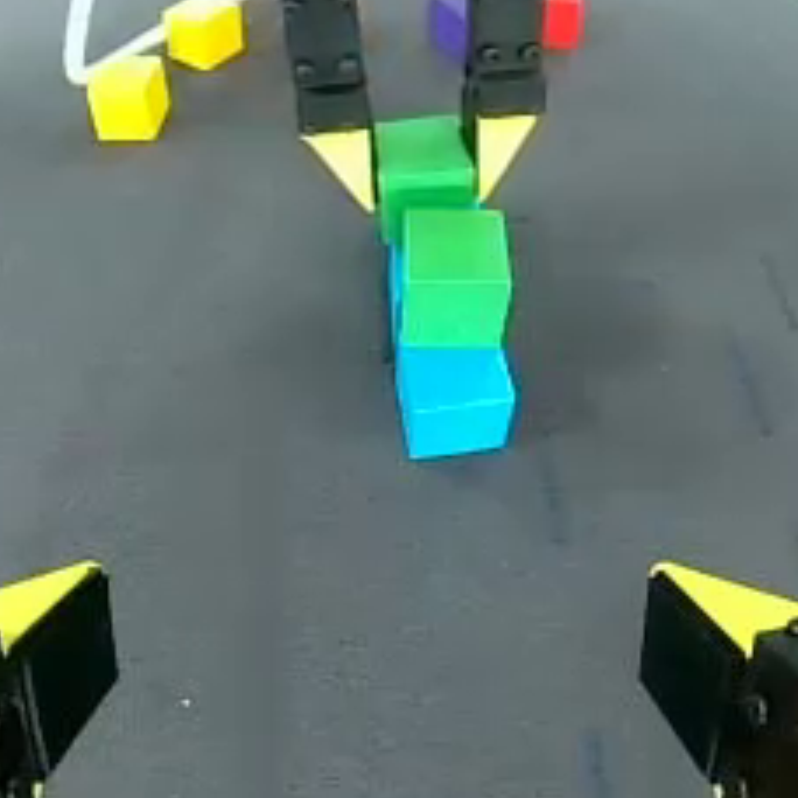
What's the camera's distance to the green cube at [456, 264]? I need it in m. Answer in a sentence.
Looking through the camera, the green cube at [456, 264] is about 0.204 metres away.

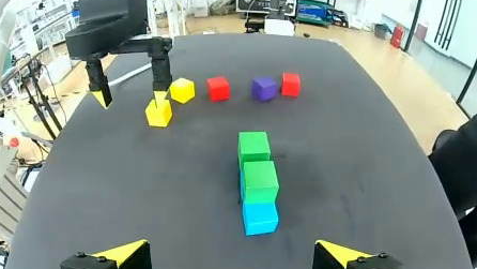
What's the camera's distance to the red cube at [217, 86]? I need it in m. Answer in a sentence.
Looking through the camera, the red cube at [217, 86] is about 0.357 metres away.

